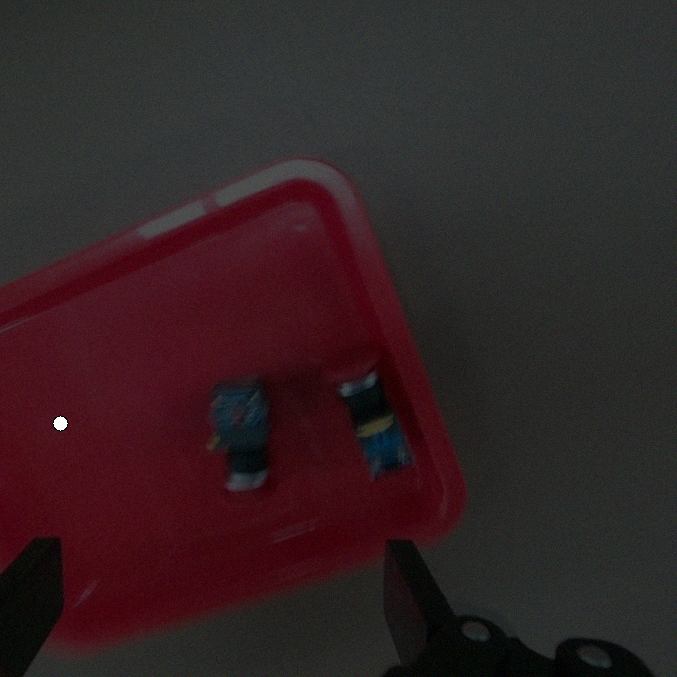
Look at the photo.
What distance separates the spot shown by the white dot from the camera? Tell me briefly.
Close to 0.389 m.

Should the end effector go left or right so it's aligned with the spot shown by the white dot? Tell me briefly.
Left!

